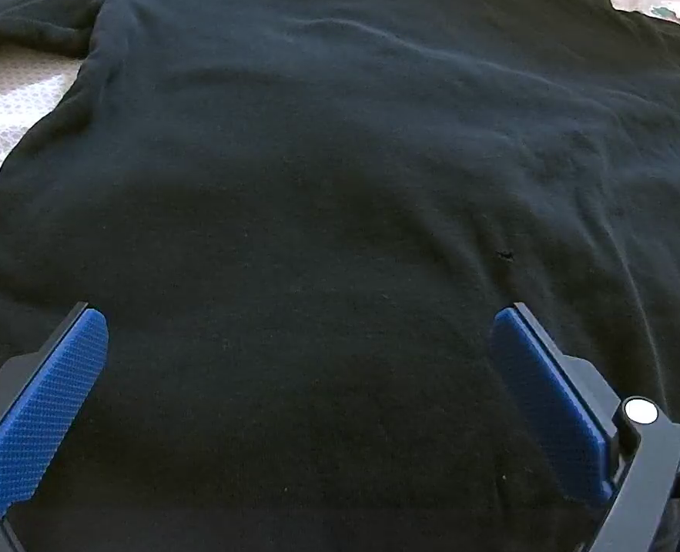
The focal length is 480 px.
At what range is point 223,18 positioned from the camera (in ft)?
0.698

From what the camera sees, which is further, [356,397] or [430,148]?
[430,148]

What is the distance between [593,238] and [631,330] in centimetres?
4.2

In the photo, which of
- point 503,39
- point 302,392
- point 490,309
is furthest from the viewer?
point 503,39

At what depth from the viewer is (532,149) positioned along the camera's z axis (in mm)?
198

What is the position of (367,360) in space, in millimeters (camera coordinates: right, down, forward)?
(9, 26, 145)

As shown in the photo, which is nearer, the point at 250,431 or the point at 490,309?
the point at 250,431

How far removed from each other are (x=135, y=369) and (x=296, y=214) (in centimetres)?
7.5

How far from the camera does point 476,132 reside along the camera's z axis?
0.198 metres

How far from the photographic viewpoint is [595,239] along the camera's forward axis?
175 millimetres

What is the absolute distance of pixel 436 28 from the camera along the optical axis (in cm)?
24.3

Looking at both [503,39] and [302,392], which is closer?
[302,392]

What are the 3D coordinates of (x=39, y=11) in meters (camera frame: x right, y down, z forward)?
(-0.158, -0.132, 0.183)

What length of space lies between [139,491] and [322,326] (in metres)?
0.075

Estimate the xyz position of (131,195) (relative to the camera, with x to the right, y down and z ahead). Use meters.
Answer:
(-0.072, -0.026, 0.152)

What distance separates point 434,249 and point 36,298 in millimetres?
133

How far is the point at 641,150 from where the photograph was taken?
0.720 ft

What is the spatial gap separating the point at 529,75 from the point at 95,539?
0.943ft

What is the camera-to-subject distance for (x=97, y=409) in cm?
12.1

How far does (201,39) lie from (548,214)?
177 mm

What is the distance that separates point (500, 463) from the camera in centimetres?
13.6

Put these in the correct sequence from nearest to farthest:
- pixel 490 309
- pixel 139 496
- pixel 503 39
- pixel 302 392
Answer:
1. pixel 139 496
2. pixel 302 392
3. pixel 490 309
4. pixel 503 39

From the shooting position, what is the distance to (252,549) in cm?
11.5
